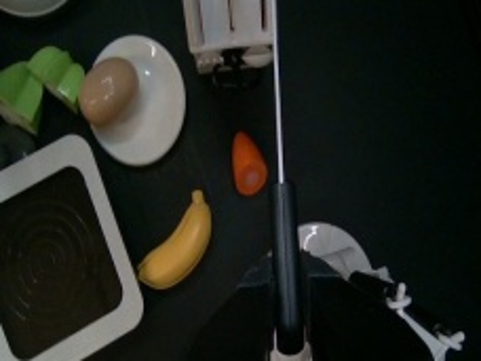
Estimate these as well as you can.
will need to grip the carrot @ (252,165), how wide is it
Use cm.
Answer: Around 3.2 centimetres
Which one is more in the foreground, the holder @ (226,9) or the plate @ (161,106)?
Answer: The holder
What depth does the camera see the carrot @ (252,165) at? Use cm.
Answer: Around 33.4 centimetres
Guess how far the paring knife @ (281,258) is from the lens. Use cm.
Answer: Around 11.8 centimetres
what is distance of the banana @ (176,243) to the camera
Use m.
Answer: Around 0.325 metres
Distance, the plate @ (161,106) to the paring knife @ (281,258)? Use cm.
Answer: Around 27.1 centimetres
